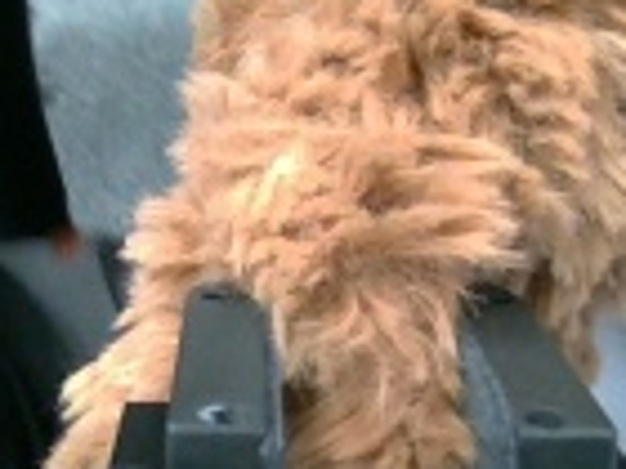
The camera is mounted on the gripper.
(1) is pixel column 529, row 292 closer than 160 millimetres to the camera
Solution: yes
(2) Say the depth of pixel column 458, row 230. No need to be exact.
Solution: 92 millimetres
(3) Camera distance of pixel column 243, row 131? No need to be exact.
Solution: 102 millimetres
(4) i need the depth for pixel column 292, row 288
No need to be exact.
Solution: 90 millimetres
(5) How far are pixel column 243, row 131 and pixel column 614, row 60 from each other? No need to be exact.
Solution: 38 millimetres
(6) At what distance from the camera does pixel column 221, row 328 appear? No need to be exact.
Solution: 89 millimetres
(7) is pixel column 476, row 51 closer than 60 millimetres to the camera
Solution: no
